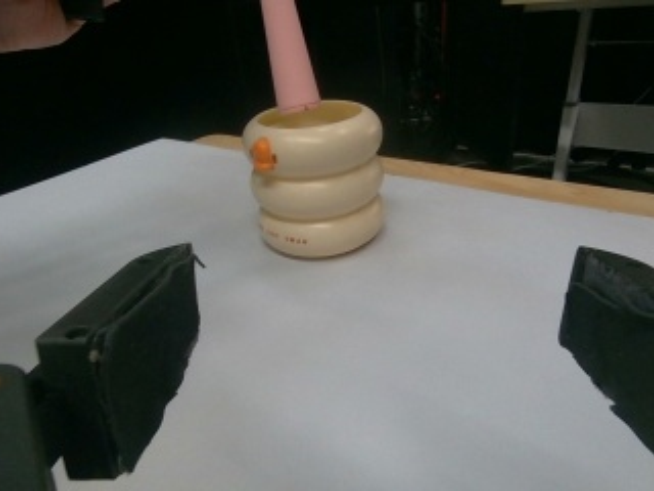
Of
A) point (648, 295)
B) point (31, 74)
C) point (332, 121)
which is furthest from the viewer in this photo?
point (31, 74)

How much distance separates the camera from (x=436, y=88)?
1.958m

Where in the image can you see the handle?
(287, 56)

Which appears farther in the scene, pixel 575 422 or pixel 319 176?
pixel 319 176

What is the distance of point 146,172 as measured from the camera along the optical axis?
1.811 ft

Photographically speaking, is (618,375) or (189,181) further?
(189,181)

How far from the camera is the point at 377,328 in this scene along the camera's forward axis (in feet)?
0.869

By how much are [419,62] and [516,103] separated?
21.40 inches

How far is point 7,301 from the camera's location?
0.330 metres

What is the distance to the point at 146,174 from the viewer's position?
54.7 cm

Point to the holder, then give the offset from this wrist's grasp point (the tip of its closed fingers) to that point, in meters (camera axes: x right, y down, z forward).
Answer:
(315, 185), offset (-0.018, -0.048, 0.192)

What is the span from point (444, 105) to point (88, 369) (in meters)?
2.124

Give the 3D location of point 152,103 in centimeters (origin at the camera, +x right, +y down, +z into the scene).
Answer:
(-41.5, -33.9, 106.0)

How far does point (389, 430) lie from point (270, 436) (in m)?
0.055

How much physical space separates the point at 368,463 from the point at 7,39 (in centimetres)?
27.1

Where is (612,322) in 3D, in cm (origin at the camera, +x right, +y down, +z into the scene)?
(5.0, 1.3, 7.7)

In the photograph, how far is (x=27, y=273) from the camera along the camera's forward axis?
14.31 inches

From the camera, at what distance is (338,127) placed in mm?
296

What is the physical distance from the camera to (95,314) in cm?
6.6
